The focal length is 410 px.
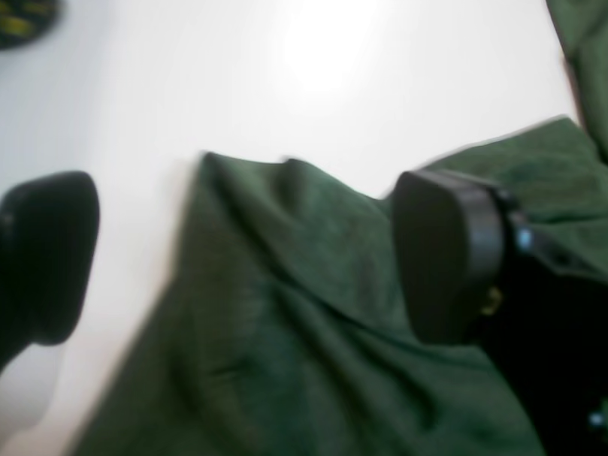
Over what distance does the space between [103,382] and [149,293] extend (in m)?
0.044

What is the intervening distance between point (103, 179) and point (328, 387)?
15.6 cm

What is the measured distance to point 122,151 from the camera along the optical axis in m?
0.218

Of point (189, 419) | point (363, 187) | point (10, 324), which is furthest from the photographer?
point (363, 187)

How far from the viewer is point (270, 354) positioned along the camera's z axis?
7.60 inches

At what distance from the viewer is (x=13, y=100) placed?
0.701ft

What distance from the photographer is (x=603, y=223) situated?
0.881 feet

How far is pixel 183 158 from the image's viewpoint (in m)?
0.227

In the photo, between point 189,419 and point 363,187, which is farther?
point 363,187

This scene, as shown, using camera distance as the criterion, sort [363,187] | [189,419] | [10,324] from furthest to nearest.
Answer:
[363,187] > [189,419] > [10,324]

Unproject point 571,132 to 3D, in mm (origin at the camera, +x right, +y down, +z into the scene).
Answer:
(185, -67, 307)

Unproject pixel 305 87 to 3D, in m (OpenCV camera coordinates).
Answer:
(0.000, -0.093, 0.271)

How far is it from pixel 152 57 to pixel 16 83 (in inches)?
3.23

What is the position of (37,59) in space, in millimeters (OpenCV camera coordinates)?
(-164, -104, 231)

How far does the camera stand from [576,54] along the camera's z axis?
1.141 feet

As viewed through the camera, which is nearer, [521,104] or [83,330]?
[83,330]

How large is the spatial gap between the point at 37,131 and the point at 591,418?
0.252 meters

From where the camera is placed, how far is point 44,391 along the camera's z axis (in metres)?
0.162

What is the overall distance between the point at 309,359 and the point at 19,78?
229 mm

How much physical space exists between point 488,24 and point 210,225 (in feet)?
0.938

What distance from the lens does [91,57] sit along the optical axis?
240mm

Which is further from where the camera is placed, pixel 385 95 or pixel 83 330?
pixel 385 95

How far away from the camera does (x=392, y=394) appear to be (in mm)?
198
